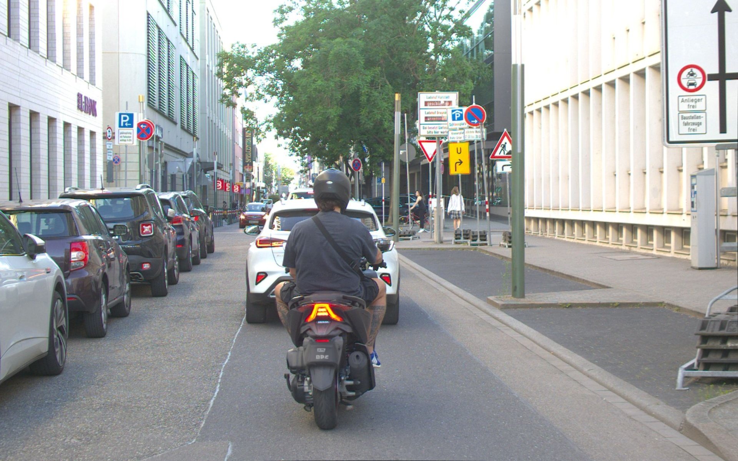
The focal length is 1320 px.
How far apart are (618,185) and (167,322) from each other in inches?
684

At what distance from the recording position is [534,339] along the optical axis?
47.4 feet

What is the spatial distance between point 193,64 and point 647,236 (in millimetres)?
48761

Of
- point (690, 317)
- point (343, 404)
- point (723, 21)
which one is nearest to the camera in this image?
point (343, 404)

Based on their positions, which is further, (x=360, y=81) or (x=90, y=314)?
(x=360, y=81)

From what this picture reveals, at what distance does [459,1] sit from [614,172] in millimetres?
24504

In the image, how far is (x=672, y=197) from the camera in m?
27.2

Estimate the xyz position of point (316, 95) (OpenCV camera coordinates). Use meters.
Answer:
(-2.06, -5.38, 54.73)

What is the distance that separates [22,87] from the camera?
3017cm

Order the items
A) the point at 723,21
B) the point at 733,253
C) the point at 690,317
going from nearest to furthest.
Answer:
the point at 723,21
the point at 690,317
the point at 733,253

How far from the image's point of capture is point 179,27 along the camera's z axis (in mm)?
67909

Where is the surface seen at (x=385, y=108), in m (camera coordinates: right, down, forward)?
(0.84, -5.08, 57.62)

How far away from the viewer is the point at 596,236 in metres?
34.1

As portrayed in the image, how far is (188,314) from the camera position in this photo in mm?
16928

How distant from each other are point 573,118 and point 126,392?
2720cm

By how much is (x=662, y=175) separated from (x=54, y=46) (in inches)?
632

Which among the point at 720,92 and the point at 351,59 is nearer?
the point at 720,92

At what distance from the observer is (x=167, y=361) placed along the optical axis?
40.2 ft

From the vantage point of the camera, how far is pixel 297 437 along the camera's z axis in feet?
27.7

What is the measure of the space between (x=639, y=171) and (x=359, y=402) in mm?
22259

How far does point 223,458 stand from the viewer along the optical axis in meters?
7.73

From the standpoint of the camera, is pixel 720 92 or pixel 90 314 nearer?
pixel 720 92

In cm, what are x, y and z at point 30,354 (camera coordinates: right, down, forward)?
(-251, 95, 983)
